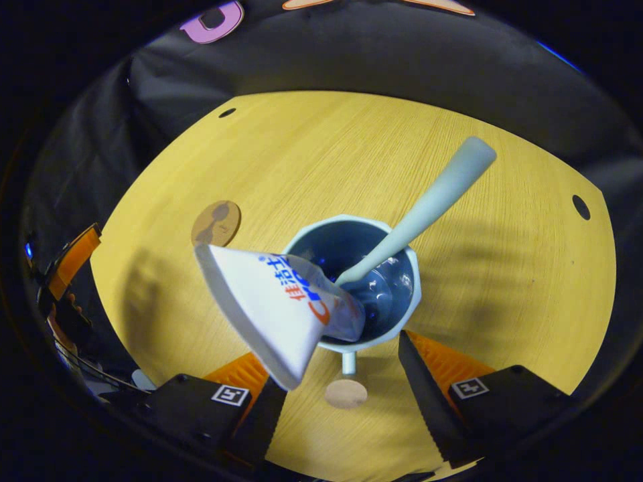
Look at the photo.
Prompt: Need depth of the point at (234, 127) from the camera.
Response: 0.379 m.

Prompt: Farther one, the desktop at (331, 167) or the point at (507, 345)?
Response: The desktop at (331, 167).

Prompt: how far is it the desktop at (331, 167) to the point at (507, 345)
Response: 0.299 m.

Prompt: The coaster at (216, 222) — depth?
Response: 0.253 m.

Prompt: Looking at this photo, is the point at (480, 223) farther from the camera than the point at (209, 182)?
Response: No.

